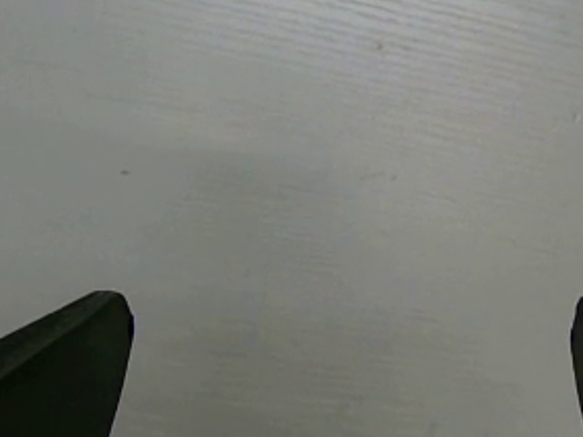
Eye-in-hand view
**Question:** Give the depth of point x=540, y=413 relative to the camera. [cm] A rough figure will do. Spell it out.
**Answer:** Thirty-five centimetres

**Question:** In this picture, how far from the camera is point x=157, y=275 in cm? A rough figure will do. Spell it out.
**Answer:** Thirty-four centimetres

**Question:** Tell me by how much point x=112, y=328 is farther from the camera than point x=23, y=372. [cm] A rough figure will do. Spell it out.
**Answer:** Four centimetres

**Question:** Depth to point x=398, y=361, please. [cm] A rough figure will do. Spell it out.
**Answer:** Thirty-five centimetres

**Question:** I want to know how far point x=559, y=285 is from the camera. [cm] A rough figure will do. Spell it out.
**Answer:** Thirty-five centimetres

